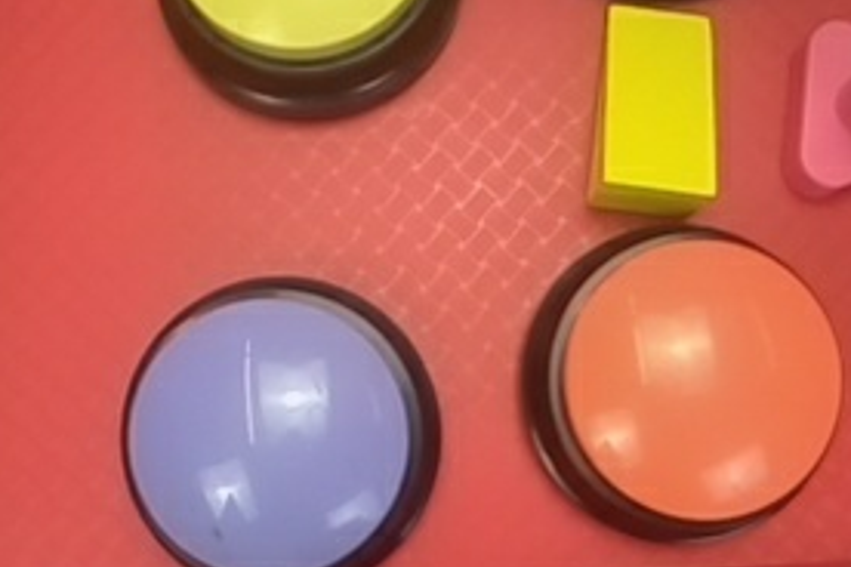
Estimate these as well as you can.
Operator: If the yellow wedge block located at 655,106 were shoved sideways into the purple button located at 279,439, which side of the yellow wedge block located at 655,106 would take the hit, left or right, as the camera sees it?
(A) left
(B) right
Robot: A
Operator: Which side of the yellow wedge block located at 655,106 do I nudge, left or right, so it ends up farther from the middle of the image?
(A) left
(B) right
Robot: A
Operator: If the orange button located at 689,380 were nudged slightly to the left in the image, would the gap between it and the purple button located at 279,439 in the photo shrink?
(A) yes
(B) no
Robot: A
